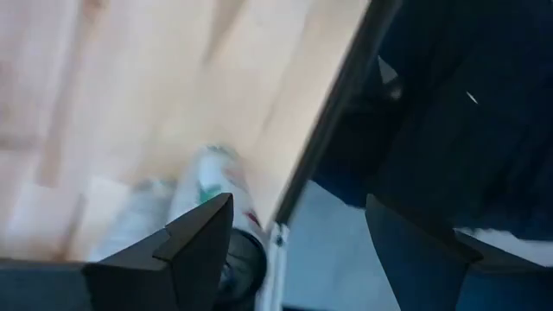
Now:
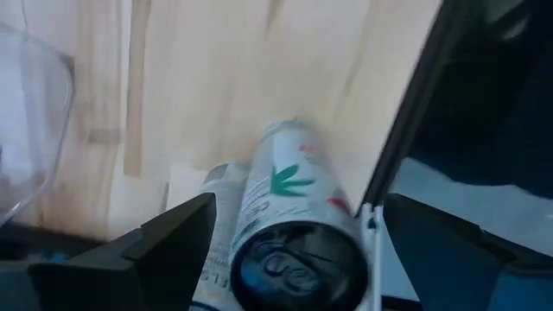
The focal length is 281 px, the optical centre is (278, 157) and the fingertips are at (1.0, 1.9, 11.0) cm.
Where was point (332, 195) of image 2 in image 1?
[247, 210]
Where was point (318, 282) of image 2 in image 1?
[229, 271]
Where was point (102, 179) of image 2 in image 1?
[7, 186]
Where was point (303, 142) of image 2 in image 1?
[227, 166]
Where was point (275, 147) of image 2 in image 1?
[202, 169]
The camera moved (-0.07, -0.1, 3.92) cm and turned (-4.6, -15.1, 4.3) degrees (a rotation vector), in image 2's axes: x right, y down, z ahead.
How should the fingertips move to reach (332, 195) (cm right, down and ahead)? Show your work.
In image 1: (247, 210)
Lens distortion: small
Corrected for the turn = (247, 210) rotated by (4.6, 15.1, -4.3) degrees = (325, 187)
Parallax in y = 187 - 195 = -8 px, too small to triangulate
Depth by eye: about 12.1 cm
Right of the camera = (x - centre x) * depth / focal length = (332 - 278) * 12.1 / 281 = 2.3 cm
Down from the camera = (y - centre y) * depth / focal length = (195 - 157) * 12.1 / 281 = 1.6 cm
Offset = (right, down, depth) - fingertips = (2.3, 1.6, 12.1) - (1.0, 1.9, 11.0) = (1.3, -0.3, 1.1) cm
Between the fingers? maybe
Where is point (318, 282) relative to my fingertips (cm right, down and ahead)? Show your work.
In image 1: (229, 271)
Lens distortion: small
Corrected for the turn = (229, 271) rotated by (4.6, 15.1, -4.3) degrees = (311, 245)
Parallax in y = 245 - 282 = -37 px
Pixels from centre = 245 - 157 = 88 px
Depth = (focal length * move down - pixels from centre * move ahead) / parallax = (281 * (-0.1) - 88 * 3.92) / (-37) = (-28.1 - 344.96) / (-37) = -373.06 / (-37) = 10.1 cm
Right of the camera = (x - centre x) * depth / focal length = (318 - 278) * 10.1 / 281 = 1.4 cm
Down from the camera = (y - centre y) * depth / focal length = (282 - 157) * 10.1 / 281 = 4.5 cm
Offset = (right, down, depth) - fingertips = (1.4, 4.5, 10.1) - (1.0, 1.9, 11.0) = (0.4, 2.6, -0.9) cm
Between the fingers? no
